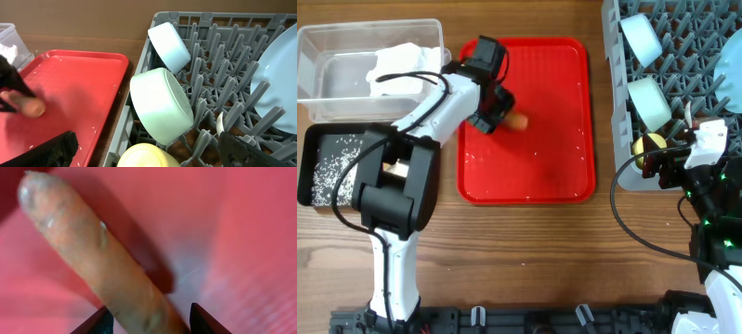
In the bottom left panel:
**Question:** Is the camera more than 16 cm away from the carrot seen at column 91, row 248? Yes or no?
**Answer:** no

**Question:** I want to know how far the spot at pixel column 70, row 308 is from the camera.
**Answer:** approx. 9.0 cm

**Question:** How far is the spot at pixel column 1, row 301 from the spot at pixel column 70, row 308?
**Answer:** approx. 3.0 cm

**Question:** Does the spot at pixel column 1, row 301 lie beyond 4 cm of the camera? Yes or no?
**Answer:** yes

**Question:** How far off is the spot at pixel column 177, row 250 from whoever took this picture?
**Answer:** approx. 9.3 cm

